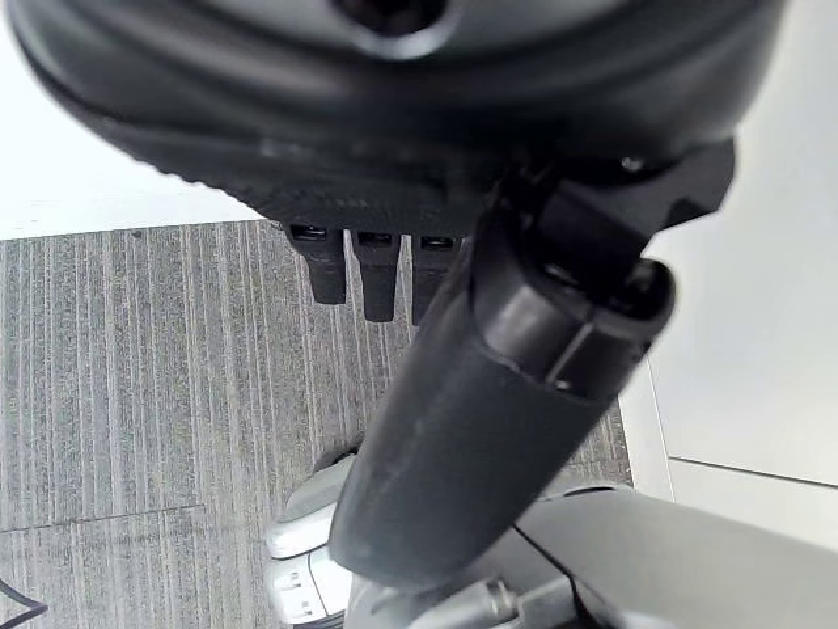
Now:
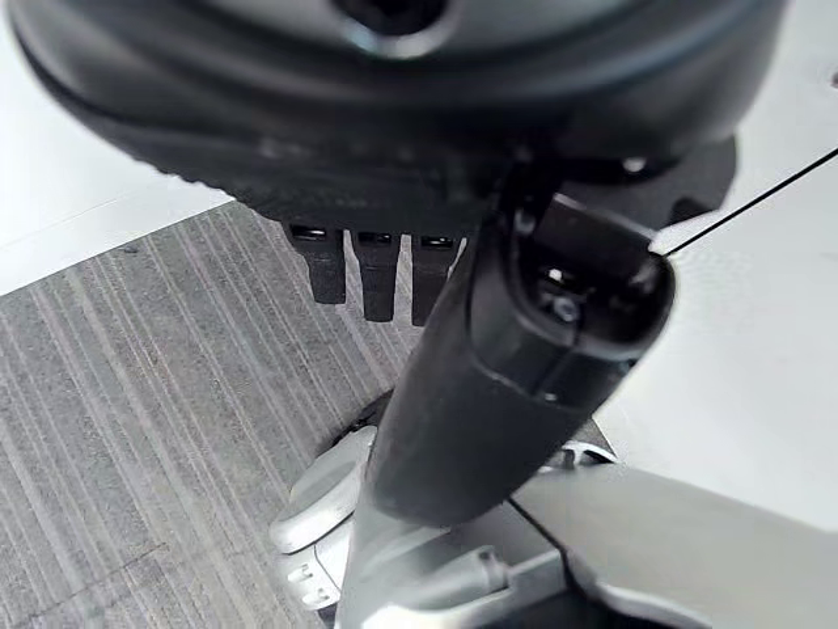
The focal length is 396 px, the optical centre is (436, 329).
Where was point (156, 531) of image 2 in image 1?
[201, 490]
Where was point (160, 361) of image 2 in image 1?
[261, 337]
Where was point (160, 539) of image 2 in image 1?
[201, 499]
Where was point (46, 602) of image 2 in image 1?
[88, 513]
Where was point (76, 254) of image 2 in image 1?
[228, 214]
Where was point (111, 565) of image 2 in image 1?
[153, 504]
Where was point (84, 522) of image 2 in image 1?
[146, 456]
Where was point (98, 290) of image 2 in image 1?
[234, 253]
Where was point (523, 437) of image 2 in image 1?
on the gripper
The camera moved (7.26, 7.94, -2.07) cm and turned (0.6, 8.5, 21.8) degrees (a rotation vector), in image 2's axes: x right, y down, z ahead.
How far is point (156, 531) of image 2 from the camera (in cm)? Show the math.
Match in image 1: (201, 490)
Lens distortion: small
With the camera's turn undone = (201, 490) rotated by (-0.6, -8.5, -21.8) degrees = (203, 605)
Disparity in y = 605 - 531 = 74 px
Pixels from centre = 605 - 329 = 276 px
Depth = (focal length × move down - pixels from centre × move ahead) / disparity = (396 × 7.94 - 276 × (-2.07)) / 74 = (3144.24 - (-571.32)) / 74 = 3715.56 / 74 = 50.2 cm
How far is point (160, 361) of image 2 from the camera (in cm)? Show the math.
Match in image 1: (261, 337)
Lens distortion: small
With the camera's turn undone = (261, 337) rotated by (-0.6, -8.5, -21.8) degrees = (205, 423)
Disparity in y = 423 - 361 = 62 px
Pixels from centre = 423 - 329 = 94 px
Depth = (focal length × move down - pixels from centre × move ahead) / disparity = (396 × 7.94 - 94 × (-2.07)) / 62 = (3144.24 - (-194.58)) / 62 = 3338.82 / 62 = 53.9 cm
